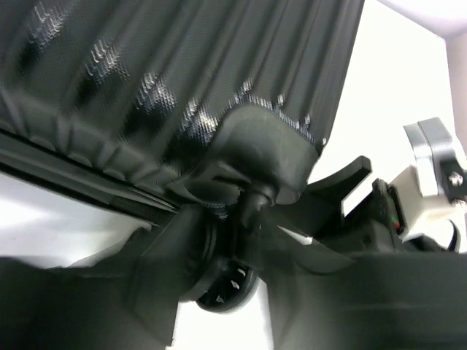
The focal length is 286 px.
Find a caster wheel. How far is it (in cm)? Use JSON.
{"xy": [225, 283], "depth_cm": 15.0}
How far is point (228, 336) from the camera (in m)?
0.352
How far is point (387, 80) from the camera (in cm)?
58.1
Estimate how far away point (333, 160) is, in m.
0.473
